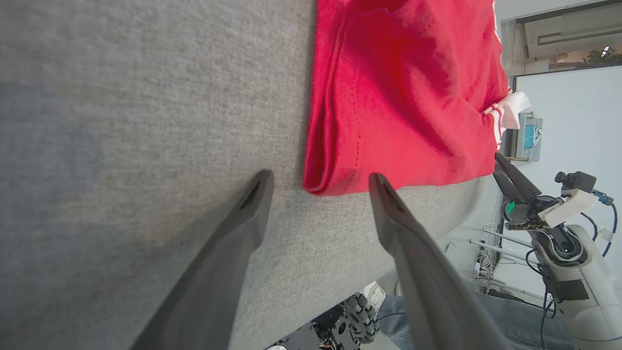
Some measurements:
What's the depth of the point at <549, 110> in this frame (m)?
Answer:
around 2.652 m
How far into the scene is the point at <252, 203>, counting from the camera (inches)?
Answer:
around 3.1 in
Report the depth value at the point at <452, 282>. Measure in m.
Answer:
around 0.060 m
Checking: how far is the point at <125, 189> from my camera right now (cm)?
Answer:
around 5.9 cm
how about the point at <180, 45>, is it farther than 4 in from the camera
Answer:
no
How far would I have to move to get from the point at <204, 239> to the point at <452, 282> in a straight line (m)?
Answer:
around 0.074 m
